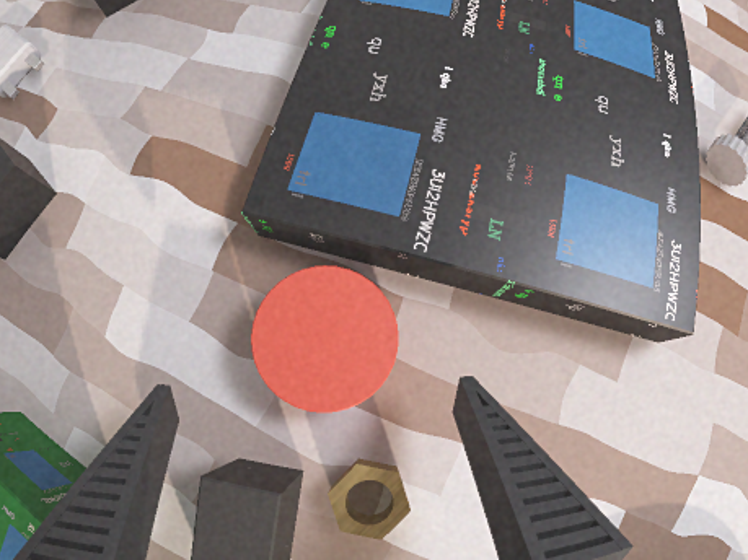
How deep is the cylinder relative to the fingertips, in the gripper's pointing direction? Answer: 0.022 m
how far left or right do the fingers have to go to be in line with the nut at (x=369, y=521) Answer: right by 0.018 m
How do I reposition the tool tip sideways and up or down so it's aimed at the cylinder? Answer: right by 0.004 m, then up by 0.007 m
